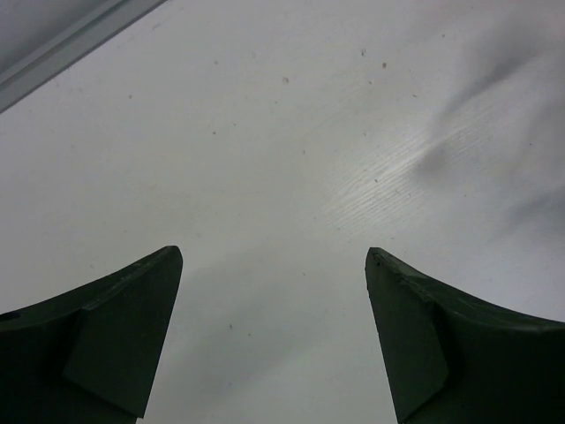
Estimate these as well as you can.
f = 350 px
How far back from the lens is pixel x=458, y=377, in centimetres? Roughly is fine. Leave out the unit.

7

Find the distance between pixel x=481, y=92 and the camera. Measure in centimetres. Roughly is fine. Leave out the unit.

36

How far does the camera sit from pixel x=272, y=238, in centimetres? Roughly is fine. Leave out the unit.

37

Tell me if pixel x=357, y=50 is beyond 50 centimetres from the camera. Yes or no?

no

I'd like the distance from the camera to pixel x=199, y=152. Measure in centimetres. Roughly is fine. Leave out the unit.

38

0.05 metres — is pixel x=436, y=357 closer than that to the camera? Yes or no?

no

